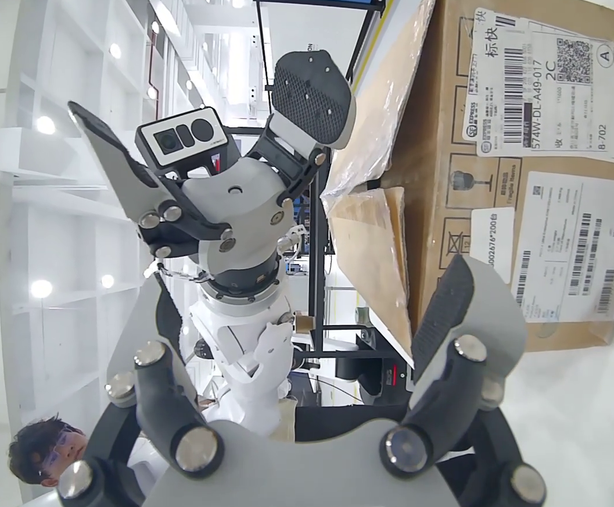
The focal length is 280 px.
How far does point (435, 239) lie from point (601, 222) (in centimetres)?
12.7

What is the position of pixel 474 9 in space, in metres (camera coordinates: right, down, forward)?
(0.100, -0.146, 0.149)

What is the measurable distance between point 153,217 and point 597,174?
285 millimetres

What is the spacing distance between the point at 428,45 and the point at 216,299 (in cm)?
25.0

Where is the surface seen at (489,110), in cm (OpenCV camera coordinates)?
(11.2, -8.8, 16.1)

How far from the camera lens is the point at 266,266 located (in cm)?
24.2

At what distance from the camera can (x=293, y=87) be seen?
0.542 feet

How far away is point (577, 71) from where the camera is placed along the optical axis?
16.1cm

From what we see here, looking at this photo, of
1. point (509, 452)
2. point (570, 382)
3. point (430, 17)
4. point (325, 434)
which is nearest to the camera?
point (509, 452)

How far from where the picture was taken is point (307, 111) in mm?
166

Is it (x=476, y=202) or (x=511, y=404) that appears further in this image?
(x=511, y=404)

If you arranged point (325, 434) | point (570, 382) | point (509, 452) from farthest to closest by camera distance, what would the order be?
point (325, 434) → point (570, 382) → point (509, 452)

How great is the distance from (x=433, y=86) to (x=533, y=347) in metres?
0.19

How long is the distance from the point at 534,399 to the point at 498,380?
300mm

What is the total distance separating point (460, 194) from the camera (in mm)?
171

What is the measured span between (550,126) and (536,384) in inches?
9.93

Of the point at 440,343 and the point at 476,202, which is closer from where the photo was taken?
the point at 440,343

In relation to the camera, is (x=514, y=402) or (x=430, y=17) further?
(x=514, y=402)

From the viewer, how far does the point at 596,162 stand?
17.2 centimetres

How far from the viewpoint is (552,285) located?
0.18 metres

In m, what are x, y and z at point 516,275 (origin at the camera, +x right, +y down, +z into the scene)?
(0.140, 0.016, 0.182)

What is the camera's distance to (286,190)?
19.0 cm

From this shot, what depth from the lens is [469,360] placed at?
2.58 inches
